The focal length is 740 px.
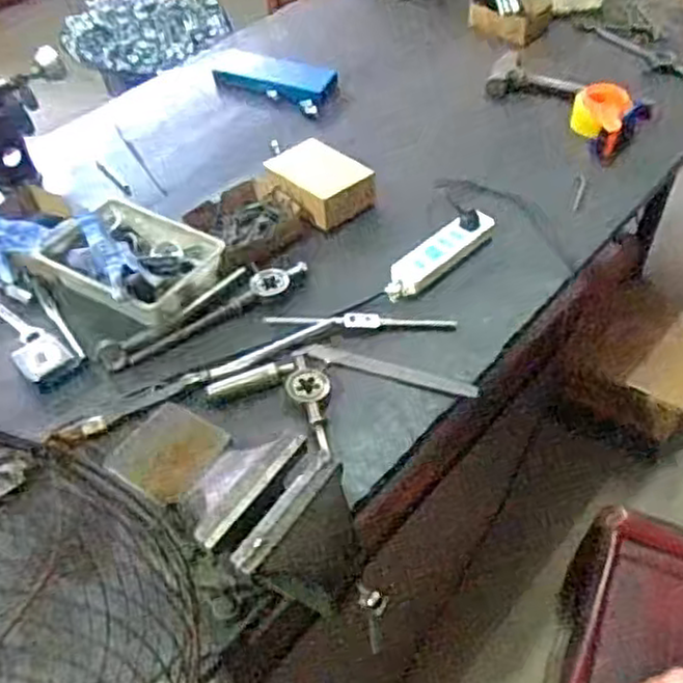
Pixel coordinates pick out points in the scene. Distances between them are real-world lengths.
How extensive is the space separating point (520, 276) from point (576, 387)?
48.1 centimetres

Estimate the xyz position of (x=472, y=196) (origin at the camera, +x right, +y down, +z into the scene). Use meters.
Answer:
(0.228, -0.248, 1.302)

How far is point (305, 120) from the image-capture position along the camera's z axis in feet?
5.01

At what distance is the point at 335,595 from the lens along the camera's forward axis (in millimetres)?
1346

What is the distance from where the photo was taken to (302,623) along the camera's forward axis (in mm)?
1317

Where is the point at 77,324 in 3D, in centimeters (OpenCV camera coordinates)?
(-39.8, -2.3, 115.6)

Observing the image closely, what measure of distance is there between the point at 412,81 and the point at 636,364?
75.0 centimetres

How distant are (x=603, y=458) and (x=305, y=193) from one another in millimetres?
855

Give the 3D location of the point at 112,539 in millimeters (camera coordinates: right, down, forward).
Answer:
(-232, 201, 755)

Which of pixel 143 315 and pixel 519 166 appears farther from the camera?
pixel 519 166

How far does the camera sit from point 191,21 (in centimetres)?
178.7

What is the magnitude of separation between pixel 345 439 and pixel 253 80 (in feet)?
3.00

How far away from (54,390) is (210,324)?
0.783 feet

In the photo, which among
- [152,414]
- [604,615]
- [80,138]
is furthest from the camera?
[80,138]

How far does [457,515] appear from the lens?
1.41m

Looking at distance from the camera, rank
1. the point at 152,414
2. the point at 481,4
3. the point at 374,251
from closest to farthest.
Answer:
the point at 152,414 < the point at 374,251 < the point at 481,4

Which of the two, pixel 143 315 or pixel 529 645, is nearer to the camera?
pixel 143 315

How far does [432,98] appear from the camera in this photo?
60.51 inches

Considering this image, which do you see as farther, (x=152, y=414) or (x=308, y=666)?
(x=308, y=666)

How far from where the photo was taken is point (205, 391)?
3.428ft

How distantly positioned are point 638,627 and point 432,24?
132.2cm

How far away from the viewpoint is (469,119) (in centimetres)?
147.8

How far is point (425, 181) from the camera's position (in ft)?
4.40
